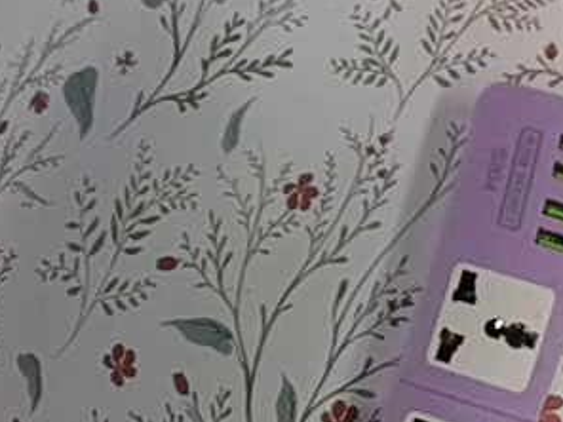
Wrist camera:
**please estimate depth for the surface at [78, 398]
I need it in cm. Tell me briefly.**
The depth of the surface at [78, 398] is 26.8 cm.

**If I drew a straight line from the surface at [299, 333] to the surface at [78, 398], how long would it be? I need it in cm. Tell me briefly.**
A string stretched from the surface at [299, 333] to the surface at [78, 398] would measure 10.5 cm.

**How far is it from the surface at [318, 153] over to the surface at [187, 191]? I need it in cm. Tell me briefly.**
The real-world distance between the surface at [318, 153] and the surface at [187, 191] is approximately 5.7 cm.

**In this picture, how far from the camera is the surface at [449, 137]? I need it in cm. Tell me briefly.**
The surface at [449, 137] has a depth from the camera of 23.5 cm.

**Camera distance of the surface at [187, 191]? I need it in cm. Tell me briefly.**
The camera is separated from the surface at [187, 191] by 26.4 cm.

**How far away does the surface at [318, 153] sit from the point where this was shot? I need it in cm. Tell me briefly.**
The surface at [318, 153] appears at a camera distance of 24.9 cm.

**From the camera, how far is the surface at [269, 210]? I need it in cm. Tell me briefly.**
The surface at [269, 210] sits 25.3 cm from the camera.

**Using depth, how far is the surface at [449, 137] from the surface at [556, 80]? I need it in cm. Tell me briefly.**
The estimated distance from the surface at [556, 80] to the surface at [449, 137] is 4.7 cm.

